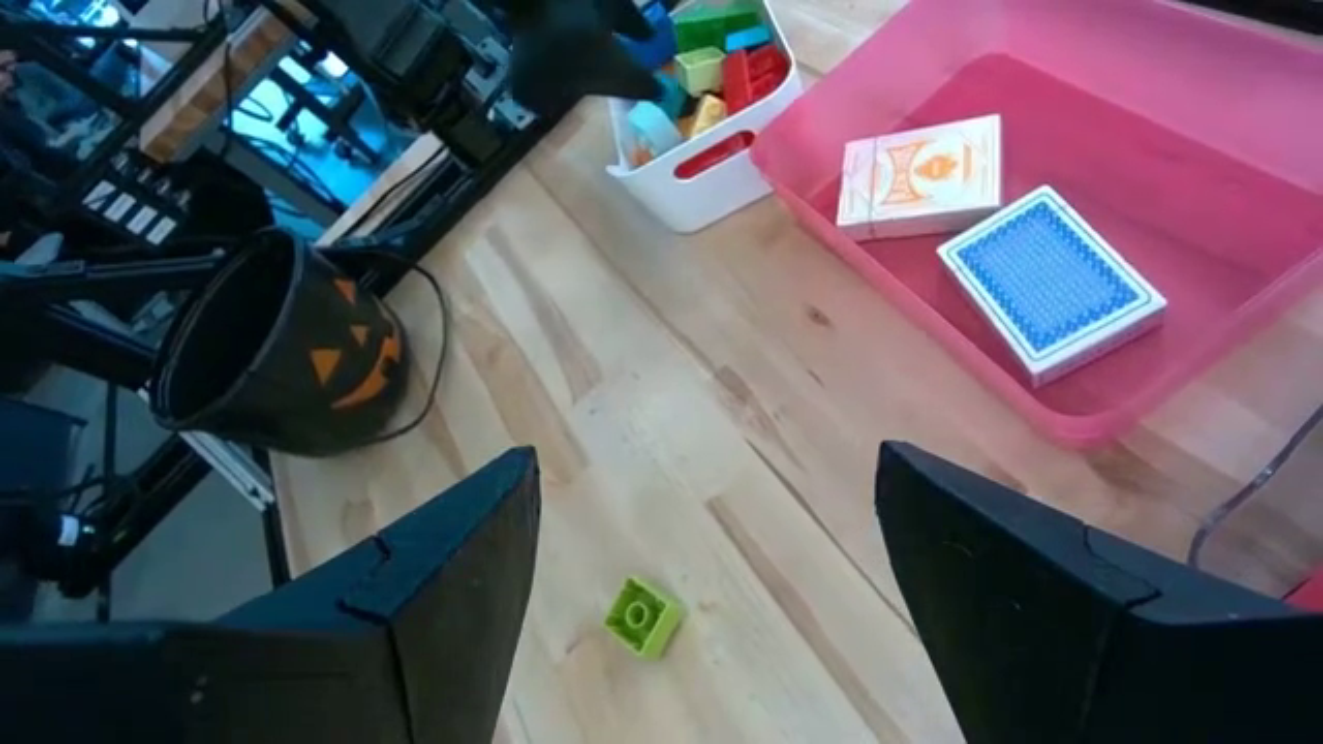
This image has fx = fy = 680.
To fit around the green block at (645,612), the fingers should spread thirty-seven millimetres.
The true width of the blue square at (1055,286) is fifty-seven millimetres.
